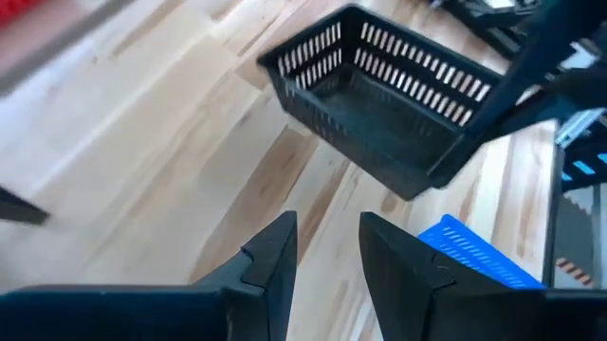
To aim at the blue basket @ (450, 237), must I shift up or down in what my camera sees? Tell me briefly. Down, in the image.
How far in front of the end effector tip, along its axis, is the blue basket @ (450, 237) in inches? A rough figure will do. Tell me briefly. Still 8 inches.
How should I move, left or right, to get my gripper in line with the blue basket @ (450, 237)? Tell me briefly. The blue basket @ (450, 237)? right.
